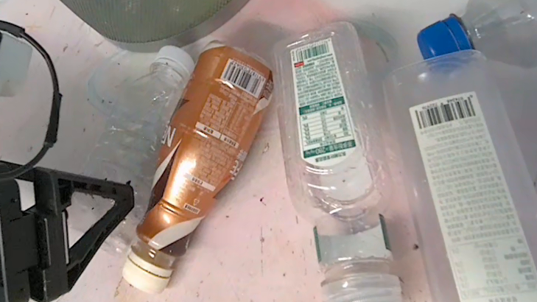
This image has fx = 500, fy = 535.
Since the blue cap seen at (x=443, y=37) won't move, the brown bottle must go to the right in the image to meet it.
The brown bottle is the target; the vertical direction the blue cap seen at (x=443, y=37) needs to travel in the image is down.
